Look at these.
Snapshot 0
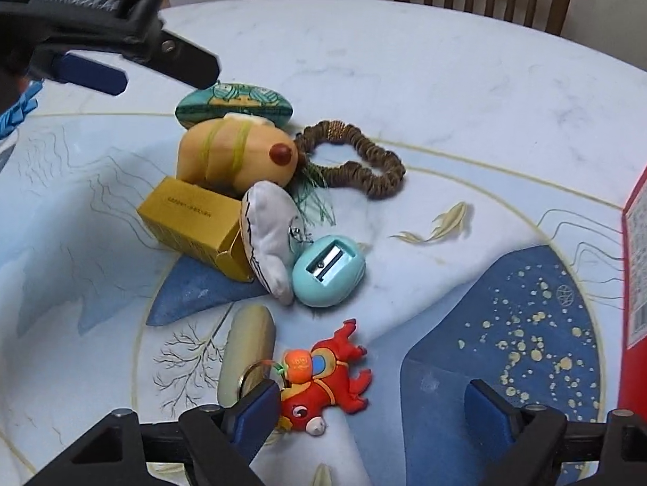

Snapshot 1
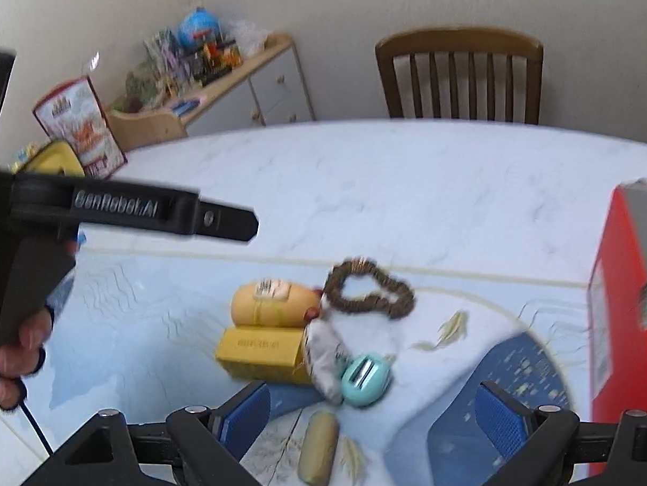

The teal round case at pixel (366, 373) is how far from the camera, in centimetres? About 27.6cm from the camera.
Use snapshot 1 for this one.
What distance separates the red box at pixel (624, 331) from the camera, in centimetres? I'd estimate 19.6cm.
